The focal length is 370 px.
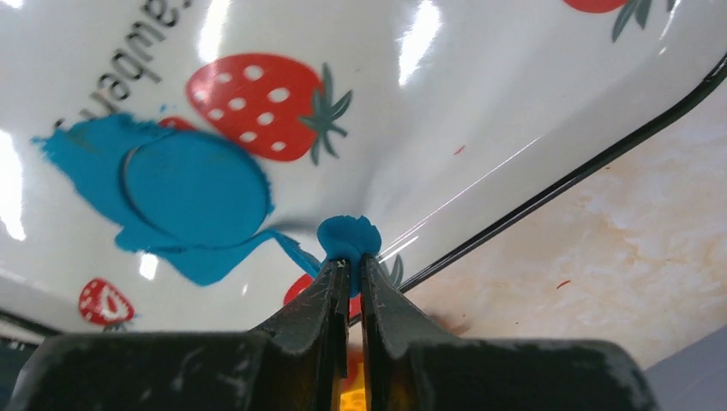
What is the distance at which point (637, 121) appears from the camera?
161 millimetres

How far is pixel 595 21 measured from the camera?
0.449ft

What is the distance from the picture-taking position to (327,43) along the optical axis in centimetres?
13.8

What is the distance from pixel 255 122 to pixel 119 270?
0.123 meters

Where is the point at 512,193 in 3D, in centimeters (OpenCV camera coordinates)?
(7.4, -0.7, 18.3)

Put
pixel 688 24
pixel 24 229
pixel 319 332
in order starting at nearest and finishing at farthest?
pixel 319 332 < pixel 688 24 < pixel 24 229

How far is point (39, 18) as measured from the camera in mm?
129

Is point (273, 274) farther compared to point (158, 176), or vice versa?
point (273, 274)

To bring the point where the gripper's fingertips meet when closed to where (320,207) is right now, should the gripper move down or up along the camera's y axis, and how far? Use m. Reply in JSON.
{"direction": "up", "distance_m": 0.021}

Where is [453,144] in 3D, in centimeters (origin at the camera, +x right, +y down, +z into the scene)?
(4.0, -2.8, 16.5)

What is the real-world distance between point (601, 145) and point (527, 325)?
13.8 centimetres

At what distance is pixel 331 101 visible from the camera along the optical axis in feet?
0.495

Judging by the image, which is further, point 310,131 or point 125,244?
point 125,244

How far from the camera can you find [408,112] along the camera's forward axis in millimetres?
155

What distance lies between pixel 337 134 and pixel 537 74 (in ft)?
0.279

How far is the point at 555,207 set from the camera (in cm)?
19.2

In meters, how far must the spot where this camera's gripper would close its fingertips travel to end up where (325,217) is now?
0.044

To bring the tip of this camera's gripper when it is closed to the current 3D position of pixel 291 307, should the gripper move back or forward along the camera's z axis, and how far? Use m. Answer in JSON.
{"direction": "back", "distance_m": 0.060}

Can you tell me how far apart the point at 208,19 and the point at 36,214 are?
13.4 centimetres

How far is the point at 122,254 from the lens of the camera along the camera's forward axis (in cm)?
19.5

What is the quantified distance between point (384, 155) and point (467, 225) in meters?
0.062

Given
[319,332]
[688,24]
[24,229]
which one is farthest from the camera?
[24,229]

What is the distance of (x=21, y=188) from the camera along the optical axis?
169 mm

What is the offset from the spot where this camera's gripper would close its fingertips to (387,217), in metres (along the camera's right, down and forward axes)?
(0.016, -0.016, 0.039)

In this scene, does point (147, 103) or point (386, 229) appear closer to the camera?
point (147, 103)

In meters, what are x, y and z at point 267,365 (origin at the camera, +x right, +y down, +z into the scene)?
(-0.008, 0.014, 0.033)

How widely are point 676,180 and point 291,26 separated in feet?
0.649
